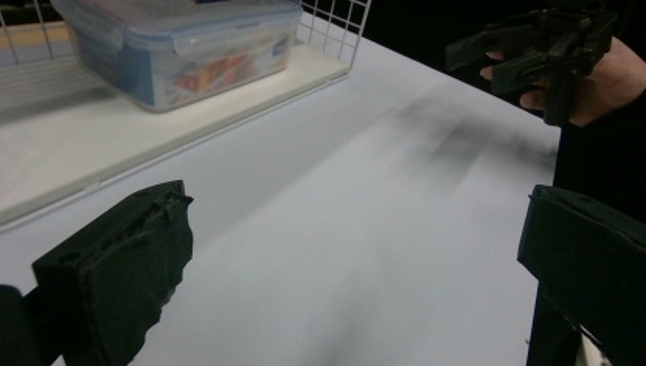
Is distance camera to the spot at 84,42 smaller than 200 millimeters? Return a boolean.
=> false
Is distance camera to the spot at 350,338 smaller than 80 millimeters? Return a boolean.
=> false
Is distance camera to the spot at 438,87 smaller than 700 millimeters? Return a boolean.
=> true
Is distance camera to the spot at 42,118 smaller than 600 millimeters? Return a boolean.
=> true
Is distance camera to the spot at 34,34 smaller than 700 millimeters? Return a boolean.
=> true
